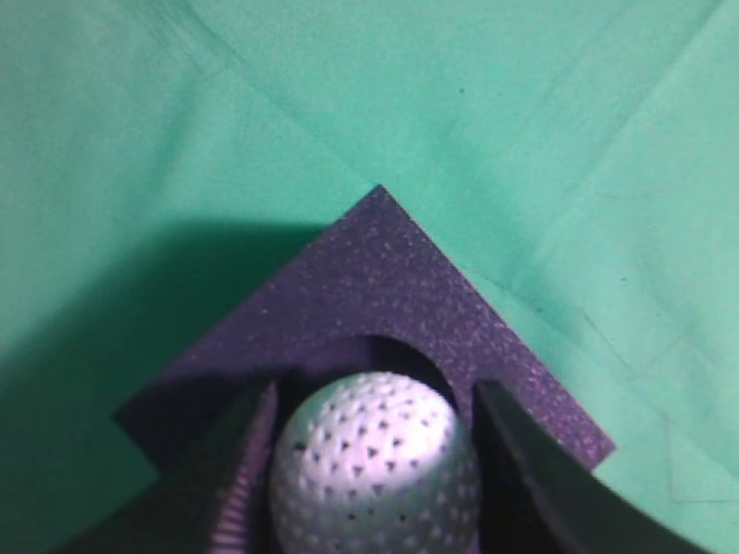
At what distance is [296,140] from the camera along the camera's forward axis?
0.222 m

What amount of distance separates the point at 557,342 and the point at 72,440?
7.02 inches

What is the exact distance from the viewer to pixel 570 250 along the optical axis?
220 mm

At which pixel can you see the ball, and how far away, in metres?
(374, 473), 0.095 metres

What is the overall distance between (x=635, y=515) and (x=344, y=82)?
18.7 centimetres

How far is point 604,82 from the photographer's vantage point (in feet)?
0.734

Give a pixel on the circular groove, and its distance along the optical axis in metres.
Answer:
(380, 348), 0.132 metres

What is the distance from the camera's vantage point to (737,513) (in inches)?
8.40

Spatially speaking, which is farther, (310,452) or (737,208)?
(737,208)

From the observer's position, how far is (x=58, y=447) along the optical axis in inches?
8.50

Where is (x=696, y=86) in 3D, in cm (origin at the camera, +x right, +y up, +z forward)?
(12.5, 7.3, 22.3)

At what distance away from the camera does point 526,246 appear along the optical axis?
0.717 feet

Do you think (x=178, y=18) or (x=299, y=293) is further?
(x=178, y=18)

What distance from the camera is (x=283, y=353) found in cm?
13.3

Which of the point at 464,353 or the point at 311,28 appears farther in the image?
the point at 311,28

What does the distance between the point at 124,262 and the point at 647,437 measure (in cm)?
20.1

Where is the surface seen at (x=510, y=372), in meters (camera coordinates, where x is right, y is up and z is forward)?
(0.032, -0.022, 0.134)

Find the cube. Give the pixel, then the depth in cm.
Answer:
[386, 276], 13.4 cm

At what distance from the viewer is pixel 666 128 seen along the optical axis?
22.2cm

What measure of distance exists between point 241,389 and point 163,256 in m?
0.105
